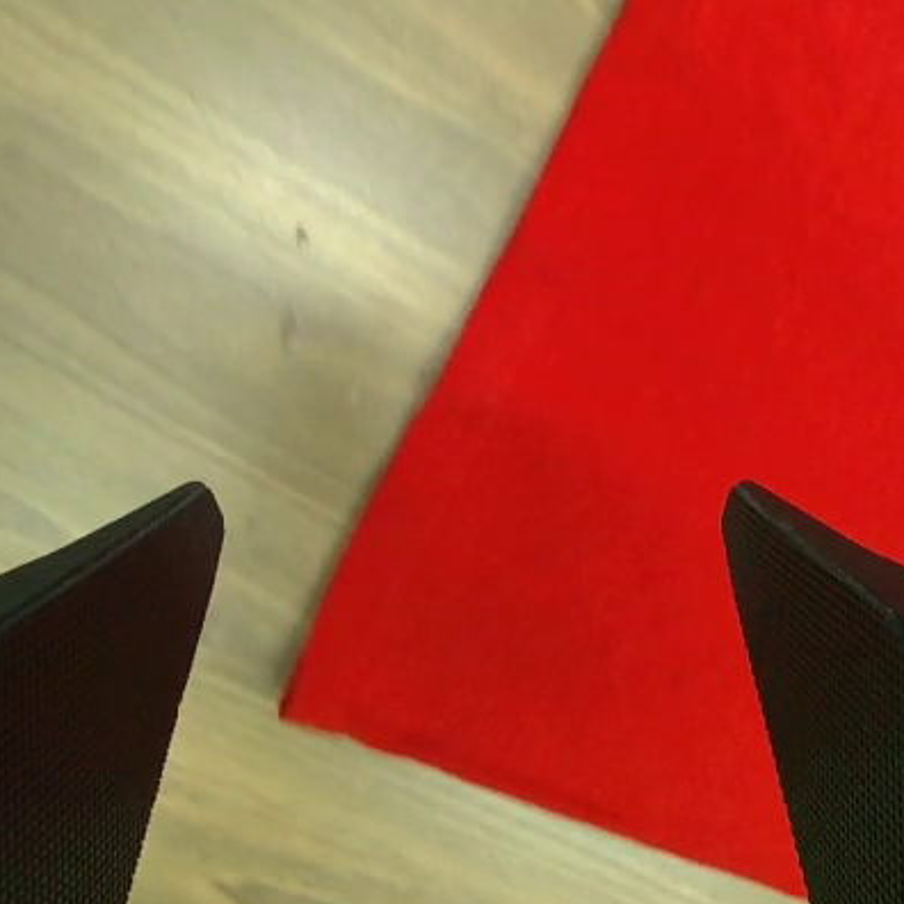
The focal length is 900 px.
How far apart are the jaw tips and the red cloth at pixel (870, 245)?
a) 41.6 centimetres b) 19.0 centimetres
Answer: b) 19.0 centimetres
